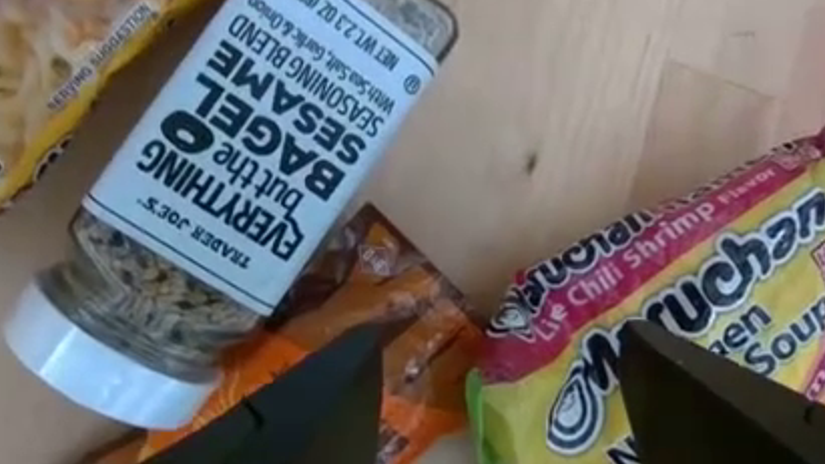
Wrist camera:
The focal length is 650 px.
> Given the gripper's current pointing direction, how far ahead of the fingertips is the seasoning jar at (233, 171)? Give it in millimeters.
26
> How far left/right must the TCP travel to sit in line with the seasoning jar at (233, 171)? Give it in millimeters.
left by 50
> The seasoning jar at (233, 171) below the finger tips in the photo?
no
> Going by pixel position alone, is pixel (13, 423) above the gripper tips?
no
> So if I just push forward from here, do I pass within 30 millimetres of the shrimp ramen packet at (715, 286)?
no
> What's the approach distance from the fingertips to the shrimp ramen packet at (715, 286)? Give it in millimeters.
48
